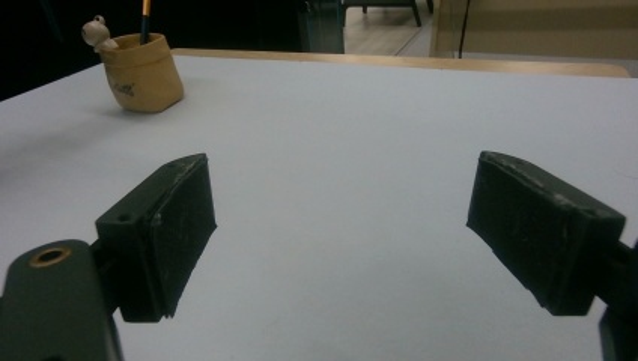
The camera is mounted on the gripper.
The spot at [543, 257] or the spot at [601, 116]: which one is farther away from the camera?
The spot at [601, 116], by depth.
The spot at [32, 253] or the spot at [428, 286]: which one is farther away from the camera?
The spot at [428, 286], by depth.
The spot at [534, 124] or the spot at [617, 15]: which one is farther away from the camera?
The spot at [617, 15], by depth.
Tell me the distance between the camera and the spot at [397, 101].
34.8 cm.
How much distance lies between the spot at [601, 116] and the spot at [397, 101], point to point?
I get 17.5 cm.
